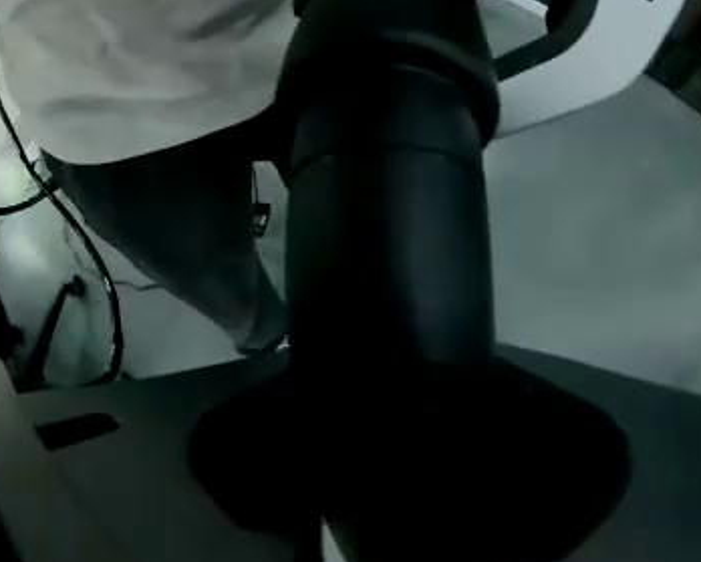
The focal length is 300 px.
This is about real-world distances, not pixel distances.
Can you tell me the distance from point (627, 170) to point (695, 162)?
0.712 m

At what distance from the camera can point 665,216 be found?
963 mm

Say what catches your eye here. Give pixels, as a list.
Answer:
- hose (385, 274)

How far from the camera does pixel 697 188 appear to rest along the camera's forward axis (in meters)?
0.977

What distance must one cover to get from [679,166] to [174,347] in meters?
2.481

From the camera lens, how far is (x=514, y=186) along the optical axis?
3.409 feet

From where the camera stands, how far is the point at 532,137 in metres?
1.091

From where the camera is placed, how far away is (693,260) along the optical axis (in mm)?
903

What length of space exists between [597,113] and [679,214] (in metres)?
0.706

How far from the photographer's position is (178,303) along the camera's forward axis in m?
0.979

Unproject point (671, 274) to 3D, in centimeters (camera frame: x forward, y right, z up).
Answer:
(90.3, 135.4, -8.1)

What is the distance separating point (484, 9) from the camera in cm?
134.4

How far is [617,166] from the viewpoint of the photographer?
40.87 inches

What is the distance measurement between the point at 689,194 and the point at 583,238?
36.12 inches

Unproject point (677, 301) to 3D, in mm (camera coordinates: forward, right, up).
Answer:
(876, 1338, -197)
